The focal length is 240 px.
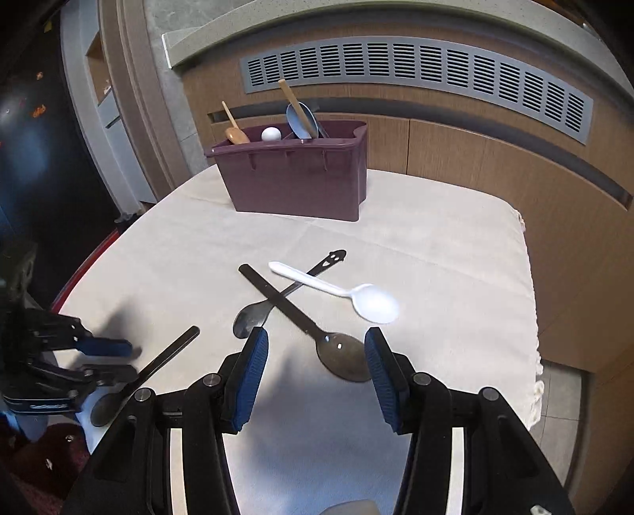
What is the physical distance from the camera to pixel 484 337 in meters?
0.163

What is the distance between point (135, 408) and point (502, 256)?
320 mm

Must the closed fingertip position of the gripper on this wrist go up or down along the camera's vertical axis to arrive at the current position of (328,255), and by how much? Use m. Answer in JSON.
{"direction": "up", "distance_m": 0.050}

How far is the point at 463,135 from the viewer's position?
26.4 centimetres

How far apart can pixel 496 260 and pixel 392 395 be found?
231mm

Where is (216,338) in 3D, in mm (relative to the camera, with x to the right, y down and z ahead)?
(-87, 62, 197)

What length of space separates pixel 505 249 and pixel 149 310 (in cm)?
41.5

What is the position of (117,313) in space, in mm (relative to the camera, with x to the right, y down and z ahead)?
(-248, 57, 227)

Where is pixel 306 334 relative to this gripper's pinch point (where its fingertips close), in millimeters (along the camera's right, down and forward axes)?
(-9, 17, 64)

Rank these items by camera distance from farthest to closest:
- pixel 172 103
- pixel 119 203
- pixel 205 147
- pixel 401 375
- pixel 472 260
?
1. pixel 119 203
2. pixel 205 147
3. pixel 172 103
4. pixel 472 260
5. pixel 401 375

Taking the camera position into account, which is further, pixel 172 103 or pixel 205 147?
pixel 205 147

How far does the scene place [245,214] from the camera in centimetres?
32.4

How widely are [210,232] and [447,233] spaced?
30.0cm

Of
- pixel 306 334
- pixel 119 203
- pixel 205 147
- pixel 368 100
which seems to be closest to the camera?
pixel 306 334

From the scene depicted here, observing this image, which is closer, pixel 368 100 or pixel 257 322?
pixel 257 322

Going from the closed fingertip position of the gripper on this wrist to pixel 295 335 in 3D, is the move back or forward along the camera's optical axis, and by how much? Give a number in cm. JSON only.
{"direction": "forward", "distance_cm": 6.3}

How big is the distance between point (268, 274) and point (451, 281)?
0.179m

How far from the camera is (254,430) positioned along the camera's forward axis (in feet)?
0.466

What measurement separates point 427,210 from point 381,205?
61 mm

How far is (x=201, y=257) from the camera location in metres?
0.274

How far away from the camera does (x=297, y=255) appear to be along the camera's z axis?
256 mm

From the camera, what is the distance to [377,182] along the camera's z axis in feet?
1.119

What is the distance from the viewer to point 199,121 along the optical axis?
18.42 inches

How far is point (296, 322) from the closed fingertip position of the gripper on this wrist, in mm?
73

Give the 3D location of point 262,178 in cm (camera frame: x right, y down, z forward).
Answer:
(-6.3, -10.7, 27.2)

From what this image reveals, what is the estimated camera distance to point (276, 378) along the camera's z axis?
0.169m

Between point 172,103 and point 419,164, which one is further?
point 172,103
